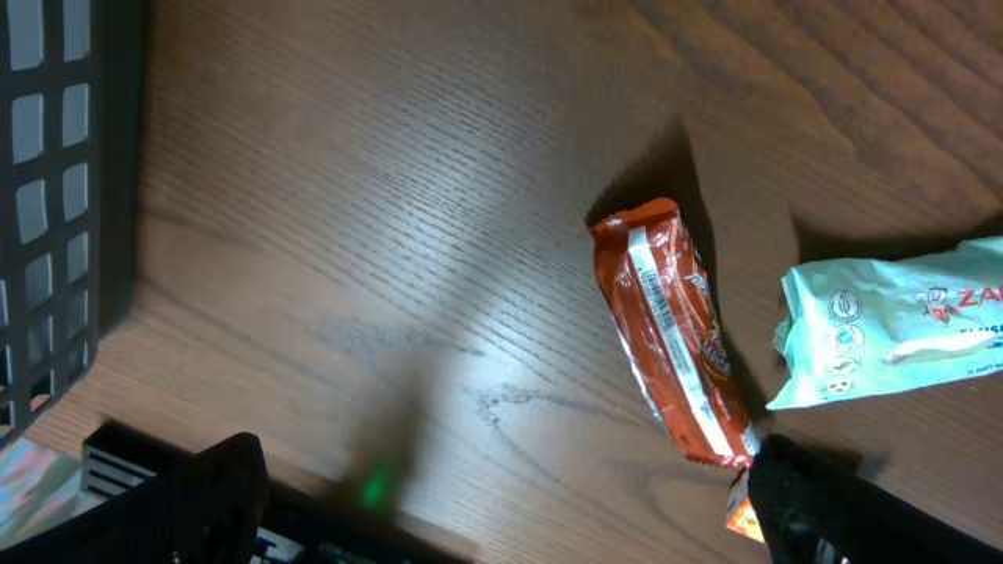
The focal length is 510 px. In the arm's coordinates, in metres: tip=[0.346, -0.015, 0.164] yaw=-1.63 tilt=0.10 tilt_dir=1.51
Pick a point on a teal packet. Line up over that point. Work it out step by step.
Teal packet: pixel (889, 329)
Spot straight below the gripper: (541, 195)
Gap right in the image ≈ 0.151 m
Gap up in the image ≈ -0.039 m
Image right, in the arm's axes = (cos(yaw), sin(yaw)) = (cos(-1.63), sin(-1.63)) = (-0.059, -0.998)
Image up, in the arm's axes = (-sin(yaw), cos(yaw)) = (0.998, -0.059)
Move = gap right * image right + gap up * image up = 0.151 * (-0.059, -0.998) + (-0.039) * (0.998, -0.059) = (-0.048, -0.148) m
Goal = tip + move = (0.346, -0.015) + (-0.048, -0.148) = (0.298, -0.163) m
Length of the move = sqrt((-0.048)^2 + (-0.148)^2) = 0.156 m
Lined up before the move (within 0.02 m)? 0.156 >= 0.02, so no
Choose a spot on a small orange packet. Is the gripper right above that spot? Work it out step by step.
Small orange packet: pixel (649, 271)
Spot straight below the gripper: (541, 195)
Gap right in the image ≈ 0.052 m
Gap up in the image ≈ -0.026 m
Image right, in the arm's axes = (cos(yaw), sin(yaw)) = (cos(-1.63), sin(-1.63)) = (-0.059, -0.998)
Image up, in the arm's axes = (-sin(yaw), cos(yaw)) = (0.998, -0.059)
Move = gap right * image right + gap up * image up = 0.052 * (-0.059, -0.998) + (-0.026) * (0.998, -0.059) = (-0.029, -0.050) m
Goal = tip + move = (0.346, -0.015) + (-0.029, -0.050) = (0.317, -0.065) m
Length of the move = sqrt((-0.029)^2 + (-0.050)^2) = 0.058 m
Lined up (within 0.02 m)? 0.058 >= 0.02, so no
